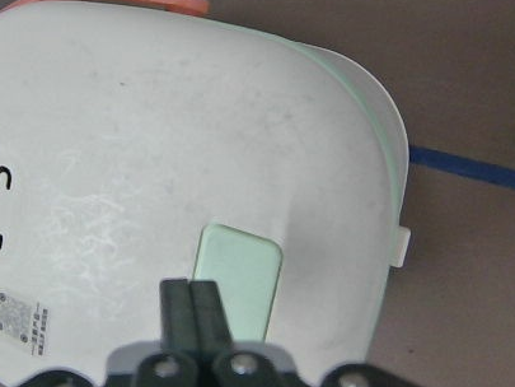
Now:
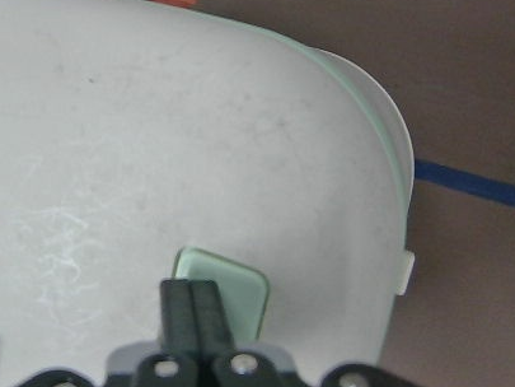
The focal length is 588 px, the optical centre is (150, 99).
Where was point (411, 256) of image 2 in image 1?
[407, 232]
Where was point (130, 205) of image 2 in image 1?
[160, 190]
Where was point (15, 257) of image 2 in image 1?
[60, 239]
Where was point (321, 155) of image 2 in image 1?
[322, 142]
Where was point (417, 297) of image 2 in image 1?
[413, 269]
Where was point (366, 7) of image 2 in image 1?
[361, 6]
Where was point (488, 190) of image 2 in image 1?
[478, 171]
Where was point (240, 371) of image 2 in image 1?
on the gripper
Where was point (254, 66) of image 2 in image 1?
[263, 68]
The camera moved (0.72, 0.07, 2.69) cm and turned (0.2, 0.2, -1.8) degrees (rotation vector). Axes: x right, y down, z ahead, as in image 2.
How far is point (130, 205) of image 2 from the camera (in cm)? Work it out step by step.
Same point in image 1: (160, 190)
Lens distortion: small
With the camera's turn undone = (160, 190) rotated by (-0.2, -0.2, 1.8) degrees = (155, 192)
Disparity in x = 155 − 130 = 25 px
Pixels from centre = 155 − 150 = 5 px
Depth = (focal length × move right − pixels from centre × move ahead) ÷ disparity = (588 × 0.72 − 5 × 2.69) ÷ 25 = (423.36 − 13.45) ÷ 25 = 409.91 ÷ 25 = 16.4 cm
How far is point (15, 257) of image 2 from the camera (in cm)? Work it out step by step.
Same point in image 1: (60, 239)
Lens distortion: small
With the camera's turn undone = (60, 239) rotated by (-0.2, -0.2, 1.8) degrees = (53, 238)
Disparity in x = 53 − 15 = 38 px
Pixels from centre = 53 − 150 = -97 px
Depth = (focal length × move right − pixels from centre × move ahead) ÷ disparity = (588 × 0.72 − (-97) × 2.69) ÷ 38 = (423.36 − (-260.93)) ÷ 38 = 684.29 ÷ 38 = 18.0 cm
